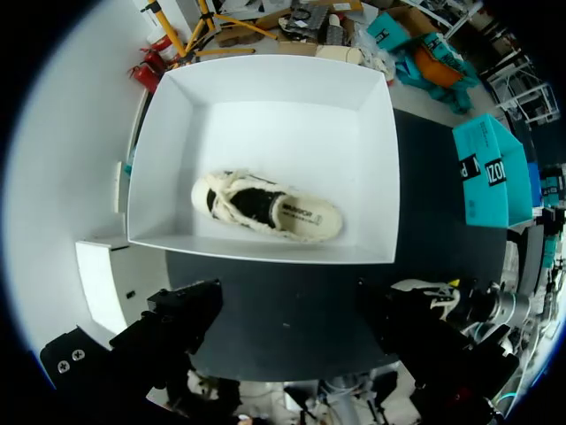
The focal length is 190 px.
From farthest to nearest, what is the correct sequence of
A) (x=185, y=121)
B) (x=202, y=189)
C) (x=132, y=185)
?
(x=185, y=121)
(x=202, y=189)
(x=132, y=185)

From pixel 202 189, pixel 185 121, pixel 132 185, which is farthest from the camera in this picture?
pixel 185 121

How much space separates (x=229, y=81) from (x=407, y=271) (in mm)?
539

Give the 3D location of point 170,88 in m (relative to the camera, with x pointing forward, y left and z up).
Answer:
(0.231, 0.219, 0.241)

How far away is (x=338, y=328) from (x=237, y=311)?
0.22 m

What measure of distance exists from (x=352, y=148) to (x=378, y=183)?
119 mm

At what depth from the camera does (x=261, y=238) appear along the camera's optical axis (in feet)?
1.13

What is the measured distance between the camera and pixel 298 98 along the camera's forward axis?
1.072ft

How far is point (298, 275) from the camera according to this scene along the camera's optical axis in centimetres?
34.6

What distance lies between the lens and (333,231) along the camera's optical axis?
302mm

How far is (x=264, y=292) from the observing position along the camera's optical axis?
0.35 m

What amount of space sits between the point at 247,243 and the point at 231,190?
0.10 metres

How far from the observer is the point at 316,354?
35.0 cm

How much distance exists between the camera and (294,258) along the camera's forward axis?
21.2 centimetres

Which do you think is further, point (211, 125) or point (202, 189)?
point (211, 125)

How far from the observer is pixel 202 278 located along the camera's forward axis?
34.4 centimetres

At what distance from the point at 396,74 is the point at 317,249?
171.0 centimetres

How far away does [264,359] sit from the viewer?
1.143 ft

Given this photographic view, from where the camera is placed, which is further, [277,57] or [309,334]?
[309,334]

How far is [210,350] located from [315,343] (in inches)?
10.13

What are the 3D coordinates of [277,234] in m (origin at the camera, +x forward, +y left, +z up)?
(0.268, 0.016, -0.023)

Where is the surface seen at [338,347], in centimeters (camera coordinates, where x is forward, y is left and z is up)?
(35.0, -11.6, -30.2)

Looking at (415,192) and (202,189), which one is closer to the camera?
(202,189)
